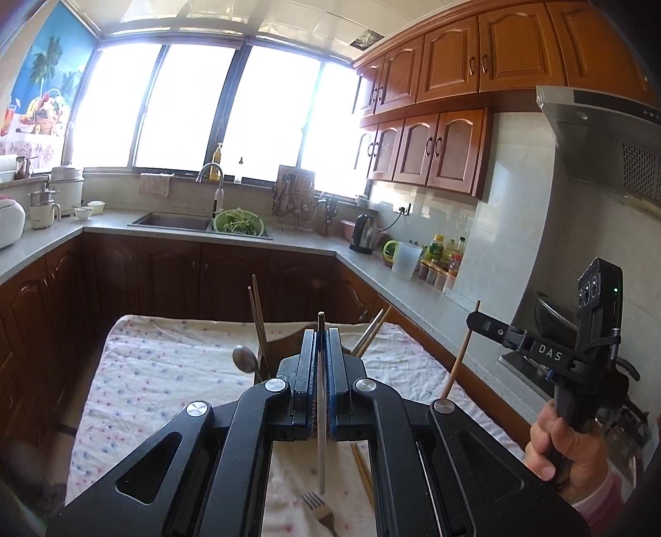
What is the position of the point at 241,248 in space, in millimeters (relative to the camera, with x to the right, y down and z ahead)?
(-381, -116, 1241)

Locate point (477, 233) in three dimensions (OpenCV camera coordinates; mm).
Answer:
(673, -160, 917)

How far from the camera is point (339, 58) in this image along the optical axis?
159.1 centimetres

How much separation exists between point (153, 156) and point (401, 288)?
1.909 metres

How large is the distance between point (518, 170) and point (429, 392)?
0.870 meters

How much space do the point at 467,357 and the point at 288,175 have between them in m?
1.434

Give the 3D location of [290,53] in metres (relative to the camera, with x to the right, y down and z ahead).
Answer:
(-0.224, -1.772, 1.500)

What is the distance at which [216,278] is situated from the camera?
1.249 metres

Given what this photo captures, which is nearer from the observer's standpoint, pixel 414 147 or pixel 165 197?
pixel 414 147

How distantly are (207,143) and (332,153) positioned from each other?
1.008 metres

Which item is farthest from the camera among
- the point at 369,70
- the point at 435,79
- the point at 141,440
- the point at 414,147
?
the point at 369,70

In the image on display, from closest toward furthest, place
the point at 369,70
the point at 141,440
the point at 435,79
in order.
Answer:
the point at 141,440
the point at 435,79
the point at 369,70

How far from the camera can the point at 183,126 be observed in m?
1.496

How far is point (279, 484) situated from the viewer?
0.255m

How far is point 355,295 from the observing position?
118.3 cm

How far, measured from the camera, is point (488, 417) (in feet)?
1.362

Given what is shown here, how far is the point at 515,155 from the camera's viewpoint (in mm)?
700

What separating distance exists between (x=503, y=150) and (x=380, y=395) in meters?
1.145

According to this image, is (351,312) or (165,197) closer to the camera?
(351,312)

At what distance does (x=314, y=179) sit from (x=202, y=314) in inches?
44.16

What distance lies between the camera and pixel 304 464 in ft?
0.978

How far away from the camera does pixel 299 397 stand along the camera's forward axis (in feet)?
0.242

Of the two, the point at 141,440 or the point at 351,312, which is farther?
the point at 351,312

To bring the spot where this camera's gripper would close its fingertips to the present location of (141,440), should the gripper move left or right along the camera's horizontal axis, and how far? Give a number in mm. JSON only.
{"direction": "left", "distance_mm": 258}

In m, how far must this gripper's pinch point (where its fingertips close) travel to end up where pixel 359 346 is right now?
0.247

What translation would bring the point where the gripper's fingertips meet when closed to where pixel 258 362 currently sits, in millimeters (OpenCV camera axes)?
(-80, 89, 193)

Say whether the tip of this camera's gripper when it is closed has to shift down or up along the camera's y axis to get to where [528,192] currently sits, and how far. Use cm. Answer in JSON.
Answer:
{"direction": "up", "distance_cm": 32.7}
